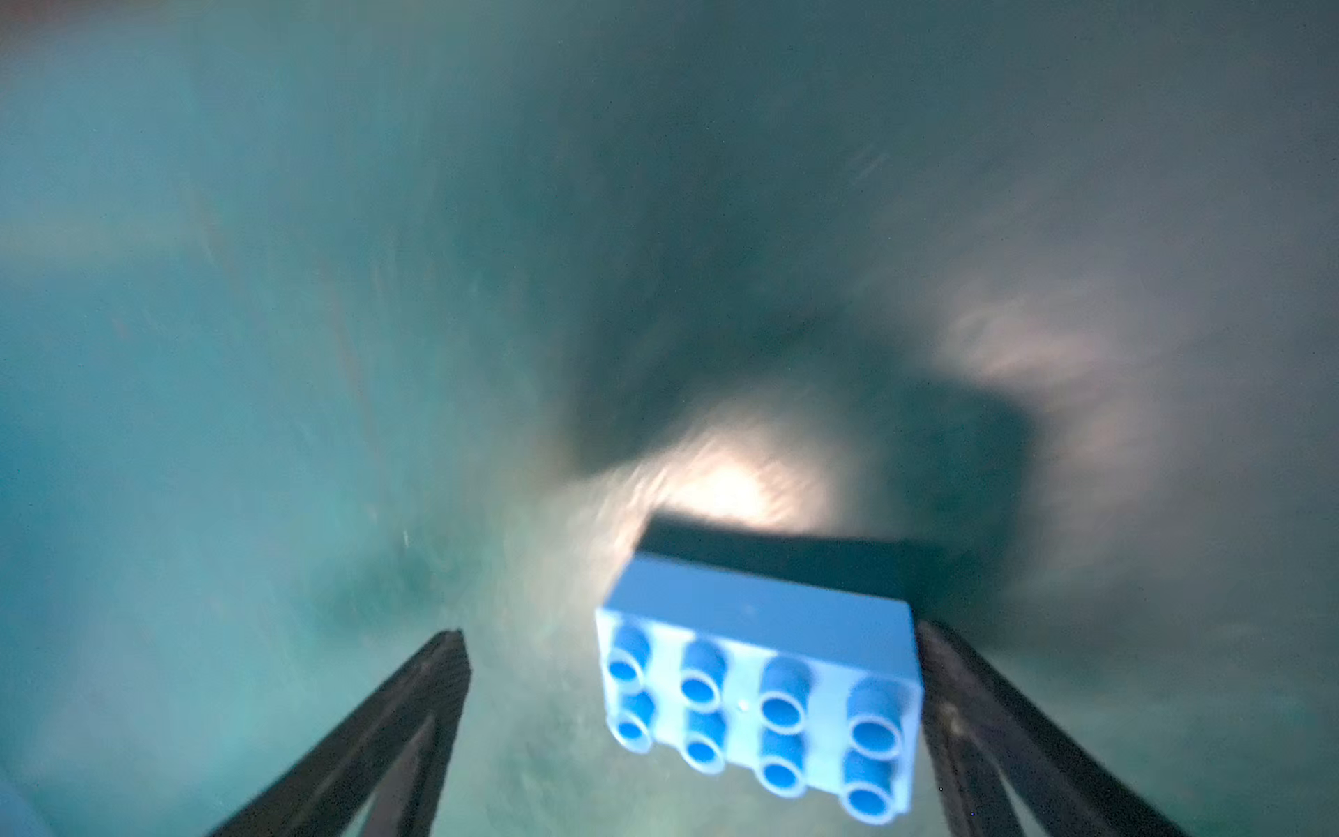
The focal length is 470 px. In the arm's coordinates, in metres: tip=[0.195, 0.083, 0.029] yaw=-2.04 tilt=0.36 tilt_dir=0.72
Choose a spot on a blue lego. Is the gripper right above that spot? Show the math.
Blue lego: at (760, 672)
Going straight down, the gripper lands at: (663, 660)
Error right in the image ~ 0.019 m
Error up in the image ~ 0.005 m (measured in the arm's xy plane; from this camera angle, the point appears below the landing spot)
Image right, in the arm's axes = (cos(yaw), sin(yaw)) = (cos(-2.04), sin(-2.04)) = (-0.452, -0.892)
Image up, in the arm's axes = (-sin(yaw), cos(yaw)) = (0.892, -0.452)
Move = error right * image right + error up * image up = 0.019 * (-0.452, -0.892) + 0.005 * (0.892, -0.452) = (-0.004, -0.019) m
Goal = tip + move = (0.195, 0.083) + (-0.004, -0.019) = (0.191, 0.064) m
Distance to move = sqrt((-0.004)**2 + (-0.019)**2) = 0.019 m
Lined up (within 0.02 m)? 0.019 < 0.02, so yes
